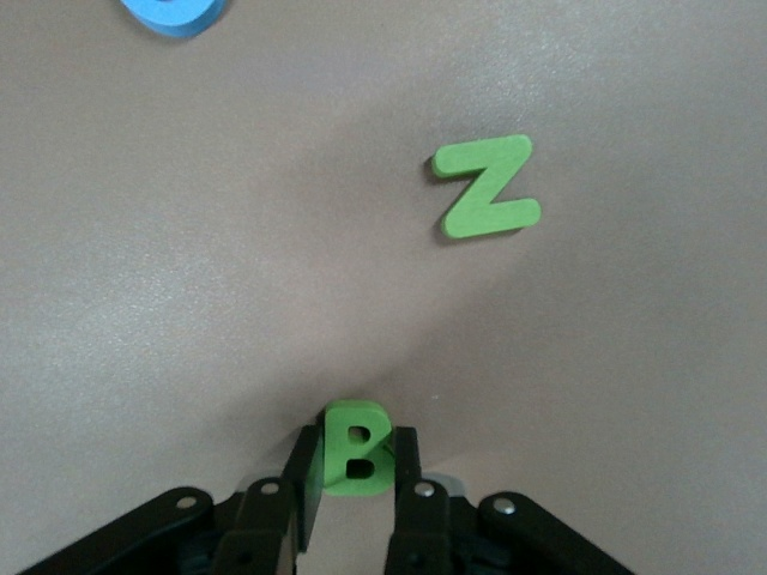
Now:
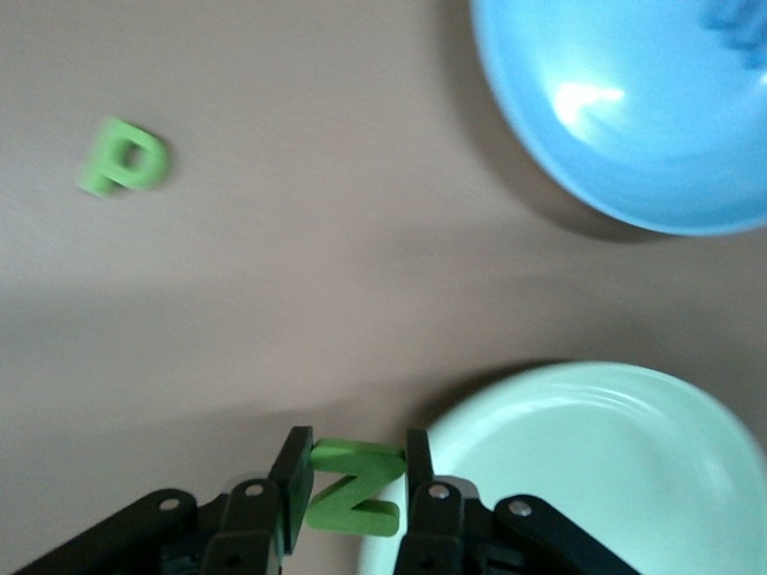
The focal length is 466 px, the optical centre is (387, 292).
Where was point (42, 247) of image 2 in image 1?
[518, 66]
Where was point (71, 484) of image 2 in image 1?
[630, 351]
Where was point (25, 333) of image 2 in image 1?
[531, 182]
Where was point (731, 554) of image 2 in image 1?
out of view
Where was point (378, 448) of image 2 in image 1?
moved
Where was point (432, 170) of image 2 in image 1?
out of view
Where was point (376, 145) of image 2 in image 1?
out of view
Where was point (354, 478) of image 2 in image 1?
moved
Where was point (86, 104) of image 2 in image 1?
out of view
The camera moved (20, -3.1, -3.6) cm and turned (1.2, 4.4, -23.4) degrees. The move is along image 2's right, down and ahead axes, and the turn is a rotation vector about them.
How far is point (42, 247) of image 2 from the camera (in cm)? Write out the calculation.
Same point in image 1: (518, 66)
Lens distortion: small
Without the rotation = (518, 66) rotated by (-1.2, -4.4, 23.4) degrees = (554, 144)
Disparity in x = 554 - 42 = 512 px
Pixels from centre = 554 - 387 = 167 px
Depth = (focal length × move right - pixels from centre × move ahead) / disparity = (466 × 20 - 167 × (-3.6)) / 512 = (9320 - (-601.2)) / 512 = 9921.2 / 512 = 19.4 cm
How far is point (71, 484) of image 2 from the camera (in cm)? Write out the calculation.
Same point in image 1: (630, 351)
Lens distortion: small
Without the rotation = (630, 351) rotated by (-1.2, -4.4, 23.4) degrees = (545, 441)
Disparity in x = 545 - 71 = 474 px
Pixels from centre = 545 - 387 = 158 px
Depth = (focal length × move right - pixels from centre × move ahead) / disparity = (466 × 20 - 158 × (-3.6)) / 474 = (9320 - (-568.8)) / 474 = 9888.8 / 474 = 20.9 cm
